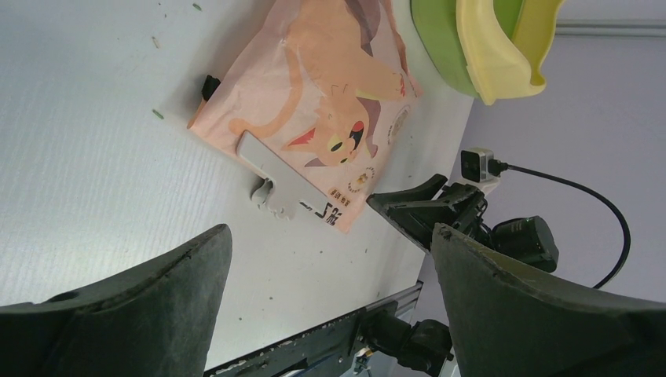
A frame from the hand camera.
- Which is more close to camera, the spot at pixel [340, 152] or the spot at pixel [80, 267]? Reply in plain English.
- The spot at pixel [80, 267] is closer.
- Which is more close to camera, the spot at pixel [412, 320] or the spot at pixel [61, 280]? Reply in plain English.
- The spot at pixel [61, 280] is closer.
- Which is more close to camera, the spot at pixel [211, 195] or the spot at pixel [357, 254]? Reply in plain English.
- The spot at pixel [211, 195] is closer.
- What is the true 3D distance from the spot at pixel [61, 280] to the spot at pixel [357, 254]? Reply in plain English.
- 15.1 inches or so.
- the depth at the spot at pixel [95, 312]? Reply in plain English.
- 2.5 inches or so.
